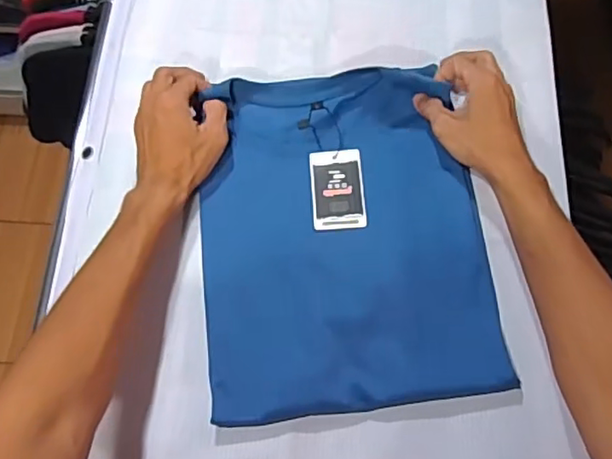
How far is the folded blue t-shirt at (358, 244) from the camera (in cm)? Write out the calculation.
Edges: (358, 68), (358, 413)
Real size ≈ 32.1 cm
Size in pixels = 413 - 68 = 345 px
Focal length ≈ 590 px
Depth = focal length · real size / size in pixels = 590 · 32.1 / 345 = 54.9 cm
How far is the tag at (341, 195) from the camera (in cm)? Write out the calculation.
Edges: (335, 150), (340, 230)
Real size ≈ 7.7 cm
Size in pixels = √((340 - 335)² + (230 - 150)²) = 80 px
Depth = focal length · real size / size in pixels = 590 · 7.7 / 80 = 56.8 cm
